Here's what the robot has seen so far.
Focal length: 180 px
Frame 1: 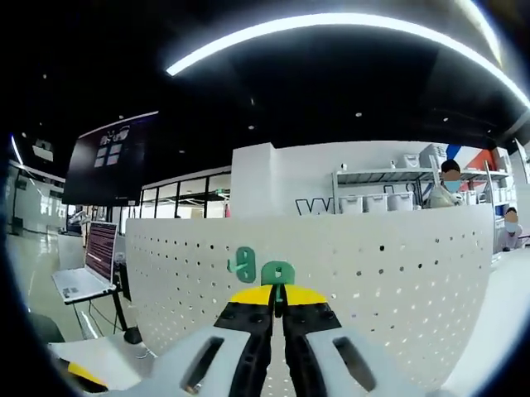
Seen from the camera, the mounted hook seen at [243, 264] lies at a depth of 19.6 cm.
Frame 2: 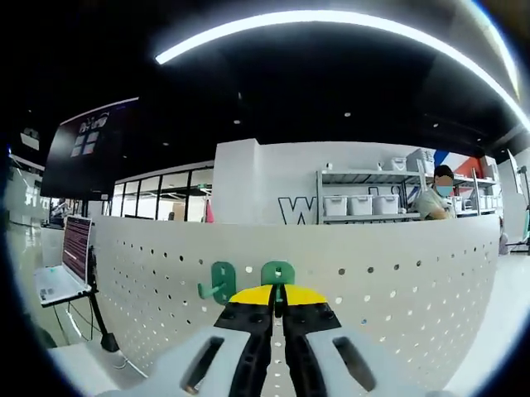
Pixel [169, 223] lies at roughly 16.4 cm from the camera.
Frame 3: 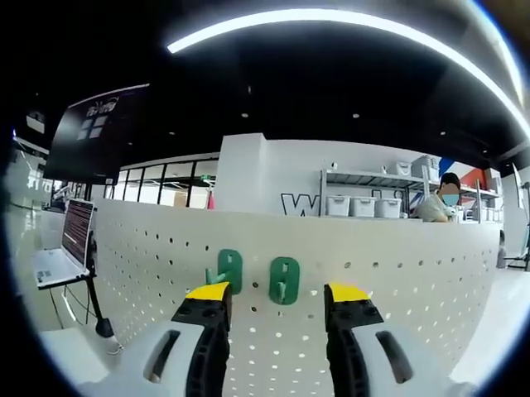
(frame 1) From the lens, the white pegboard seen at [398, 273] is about 14.5 cm away.
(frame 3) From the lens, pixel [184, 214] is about 16.5 cm away.
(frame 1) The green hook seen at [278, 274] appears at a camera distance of 11.9 cm.
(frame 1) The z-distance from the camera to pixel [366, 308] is 14.9 cm.
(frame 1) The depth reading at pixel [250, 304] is 7.9 cm.
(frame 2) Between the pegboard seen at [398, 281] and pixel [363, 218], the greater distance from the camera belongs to pixel [363, 218].
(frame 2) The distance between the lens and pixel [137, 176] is 403.5 cm.
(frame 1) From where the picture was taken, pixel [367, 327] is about 14.3 cm away.
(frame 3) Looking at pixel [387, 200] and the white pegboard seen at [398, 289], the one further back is pixel [387, 200].
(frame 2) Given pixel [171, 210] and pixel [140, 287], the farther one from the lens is pixel [171, 210].
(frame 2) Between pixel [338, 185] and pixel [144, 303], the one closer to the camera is pixel [144, 303].
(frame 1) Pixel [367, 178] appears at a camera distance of 221.6 cm.
